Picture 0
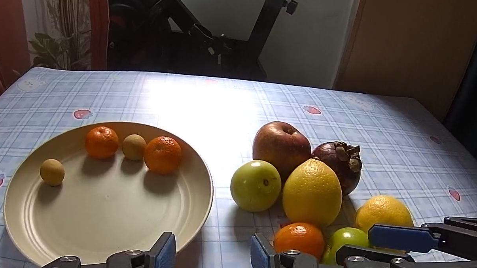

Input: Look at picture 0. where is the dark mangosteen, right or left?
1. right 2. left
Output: 1
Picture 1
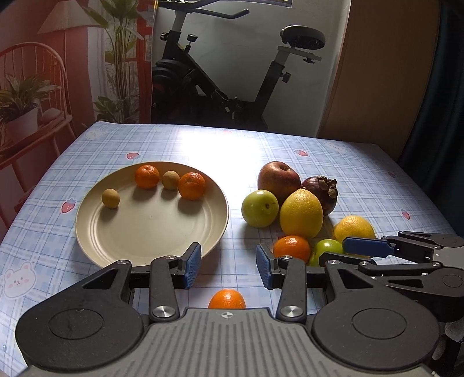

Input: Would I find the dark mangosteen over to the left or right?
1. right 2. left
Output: 1
